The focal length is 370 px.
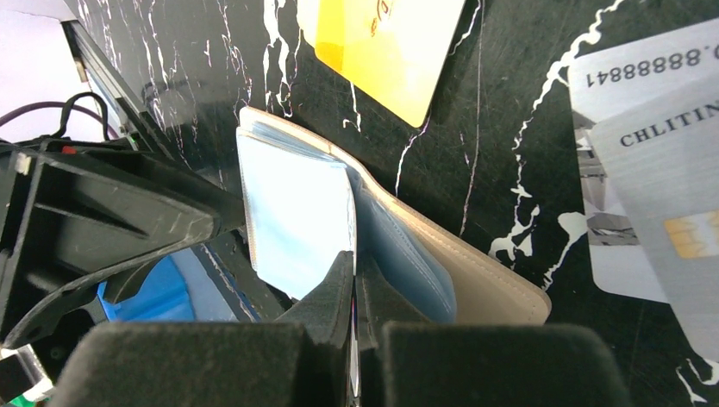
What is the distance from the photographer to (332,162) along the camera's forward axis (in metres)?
0.150

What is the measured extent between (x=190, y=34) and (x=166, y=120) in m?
0.136

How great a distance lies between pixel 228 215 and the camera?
212 mm

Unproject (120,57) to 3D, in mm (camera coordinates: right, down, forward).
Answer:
(-256, -156, 399)

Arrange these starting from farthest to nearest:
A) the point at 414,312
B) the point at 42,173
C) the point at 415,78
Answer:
the point at 42,173
the point at 415,78
the point at 414,312

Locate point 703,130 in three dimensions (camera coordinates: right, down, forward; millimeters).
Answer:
(60, -13, 64)

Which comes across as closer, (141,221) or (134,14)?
(141,221)

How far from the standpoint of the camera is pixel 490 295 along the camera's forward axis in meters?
0.113

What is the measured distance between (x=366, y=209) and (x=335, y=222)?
0.91 inches

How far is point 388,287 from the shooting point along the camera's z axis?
0.100m

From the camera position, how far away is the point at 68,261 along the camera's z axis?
18.0 centimetres

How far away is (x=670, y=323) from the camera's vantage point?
0.272ft

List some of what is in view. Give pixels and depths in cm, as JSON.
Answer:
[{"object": "blue pockets", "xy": [399, 253], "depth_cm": 13.3}]

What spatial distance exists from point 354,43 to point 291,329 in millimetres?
106

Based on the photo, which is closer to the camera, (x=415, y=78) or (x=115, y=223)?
(x=415, y=78)

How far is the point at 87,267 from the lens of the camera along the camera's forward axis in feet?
0.591

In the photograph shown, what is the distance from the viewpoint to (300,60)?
0.155 m
